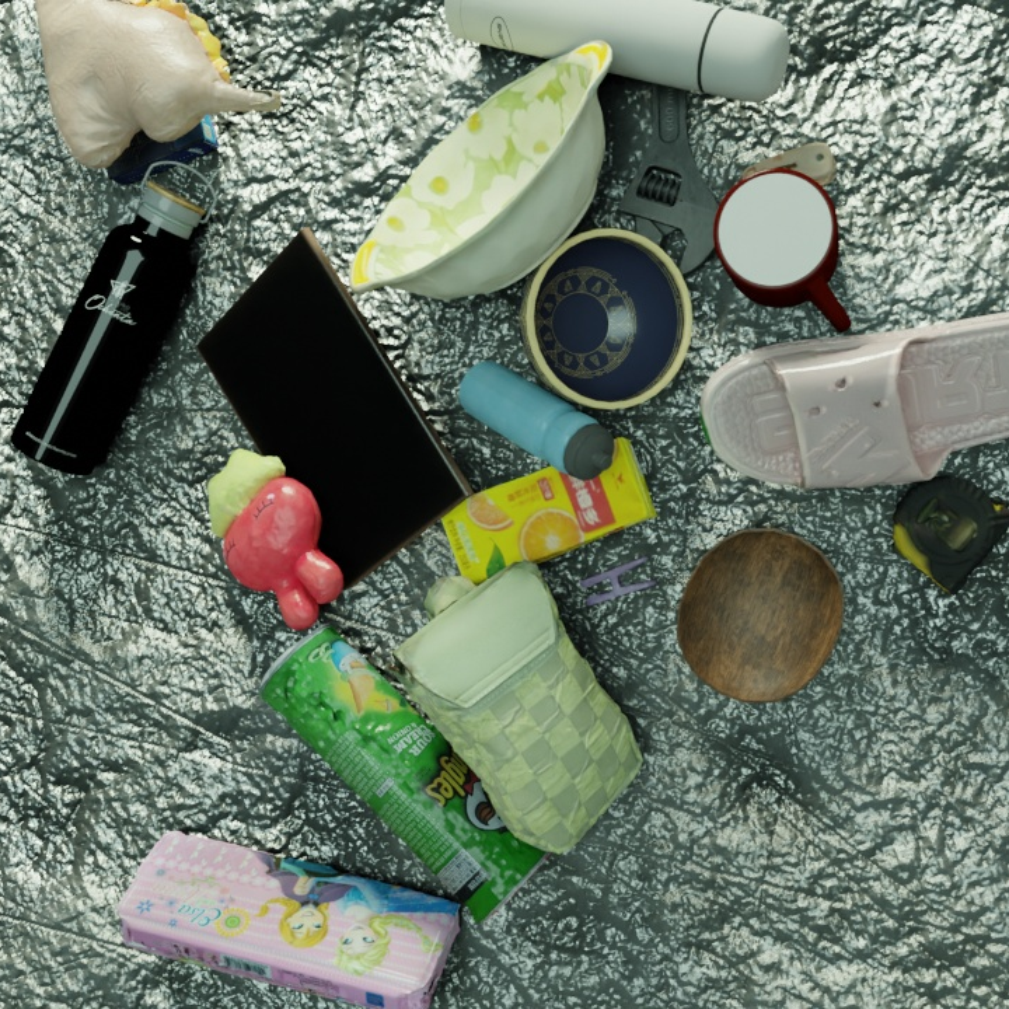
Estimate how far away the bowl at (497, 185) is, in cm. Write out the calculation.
Edge pixels: (352, 290), (610, 45)
True size across the view ≈ 22.5 cm
Size in the image = √((610 - 352)² + (290 - 45)²) = 356 px
Focal length ≈ 1290 px
Depth = focal length · true size / size in the image = 1290 · 22.5 / 356 = 81.5 cm
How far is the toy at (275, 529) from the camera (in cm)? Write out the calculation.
Edge pixels: (214, 475), (336, 598)
True size across the view ≈ 12.1 cm
Size in the image = √((336 - 214)² + (598 - 475)²) = 173 px
Depth = focal length · true size / size in the image = 1290 · 12.1 / 173 = 90.2 cm
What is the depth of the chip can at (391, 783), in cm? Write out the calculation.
Edge pixels: (288, 650), (515, 890)
True size across the view ≈ 22.4 cm
Size in the image = √((515 - 288)² + (890 - 650)²) = 330 px
Depth = focal length · true size / size in the image = 1290 · 22.4 / 330 = 87.6 cm
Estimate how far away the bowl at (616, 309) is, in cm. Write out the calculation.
Edge pixels: (606, 228), (606, 411)
True size across the view ≈ 11.9 cm
Size in the image = 411 - 228 = 183 px
Depth = focal length · true size / size in the image = 1290 · 11.9 / 183 = 83.9 cm
